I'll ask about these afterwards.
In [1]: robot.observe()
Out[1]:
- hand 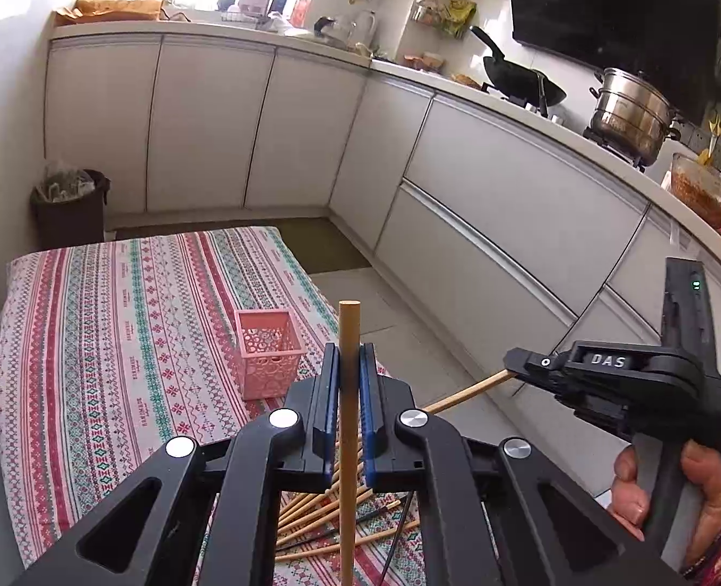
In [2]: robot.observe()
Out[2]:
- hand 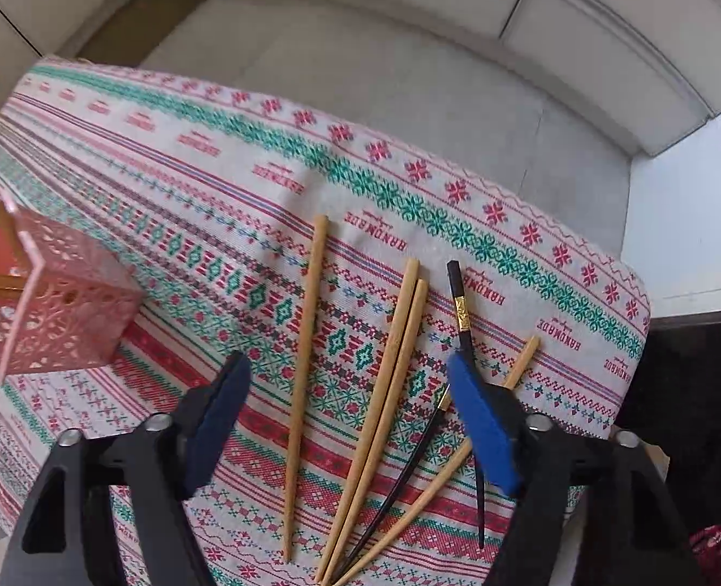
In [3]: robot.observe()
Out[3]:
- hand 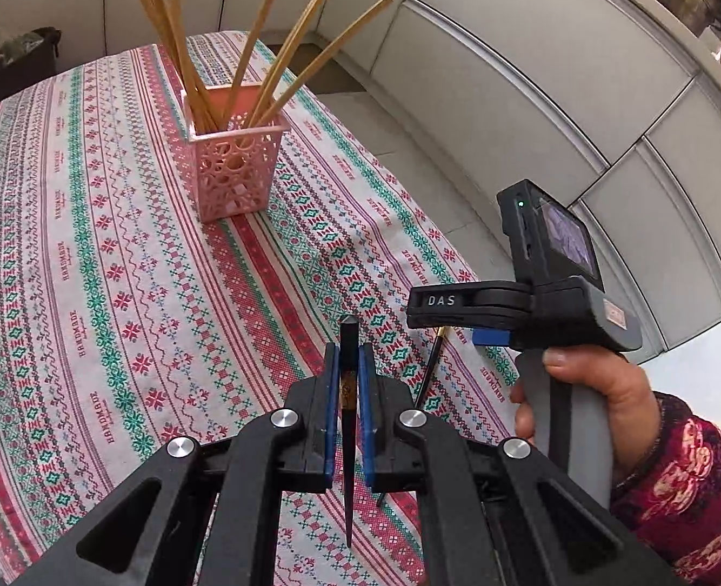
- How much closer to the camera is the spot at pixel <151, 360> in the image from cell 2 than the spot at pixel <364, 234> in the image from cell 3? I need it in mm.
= 122
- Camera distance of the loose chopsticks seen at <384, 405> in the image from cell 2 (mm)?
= 174
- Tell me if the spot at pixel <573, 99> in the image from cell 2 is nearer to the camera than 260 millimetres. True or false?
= false
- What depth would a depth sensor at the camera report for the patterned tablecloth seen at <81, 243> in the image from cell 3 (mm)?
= 205
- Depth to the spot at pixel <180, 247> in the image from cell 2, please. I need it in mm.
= 183
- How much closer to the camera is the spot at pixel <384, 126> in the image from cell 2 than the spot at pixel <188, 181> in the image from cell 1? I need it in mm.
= 508
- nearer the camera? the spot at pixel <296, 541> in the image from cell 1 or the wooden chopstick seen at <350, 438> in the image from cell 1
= wooden chopstick seen at <350, 438> in the image from cell 1
